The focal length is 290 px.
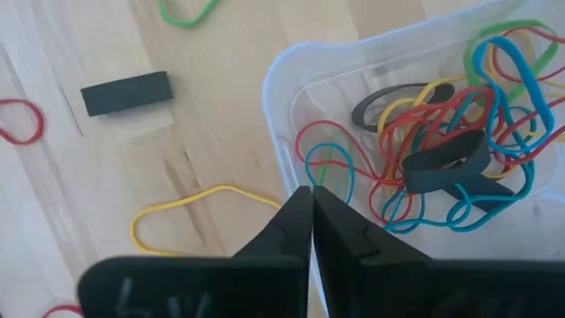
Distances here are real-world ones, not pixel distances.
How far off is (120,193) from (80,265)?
0.066 m

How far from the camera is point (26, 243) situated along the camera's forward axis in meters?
0.216

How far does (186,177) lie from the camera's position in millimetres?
208

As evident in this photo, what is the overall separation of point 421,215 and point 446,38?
12.2 centimetres

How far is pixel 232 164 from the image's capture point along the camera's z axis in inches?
8.11

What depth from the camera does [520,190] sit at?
0.186 meters

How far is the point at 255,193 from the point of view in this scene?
20.8 cm

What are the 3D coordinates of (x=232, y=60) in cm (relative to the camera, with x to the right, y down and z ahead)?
(-3.5, -6.7, 19.9)

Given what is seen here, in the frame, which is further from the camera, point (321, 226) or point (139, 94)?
point (139, 94)

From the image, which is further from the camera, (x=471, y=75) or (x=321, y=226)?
(x=471, y=75)

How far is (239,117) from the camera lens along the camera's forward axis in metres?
0.203

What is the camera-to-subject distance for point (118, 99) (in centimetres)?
18.9

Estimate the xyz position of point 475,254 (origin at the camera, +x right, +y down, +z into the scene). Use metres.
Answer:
(0.141, 0.071, 0.209)

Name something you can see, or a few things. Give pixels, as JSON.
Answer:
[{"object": "clear bin", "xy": [291, 65]}]

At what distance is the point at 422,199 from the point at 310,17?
0.147 m

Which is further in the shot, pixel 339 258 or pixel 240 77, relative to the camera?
pixel 240 77

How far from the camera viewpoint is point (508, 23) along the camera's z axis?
192 mm

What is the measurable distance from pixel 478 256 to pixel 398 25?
17.5cm
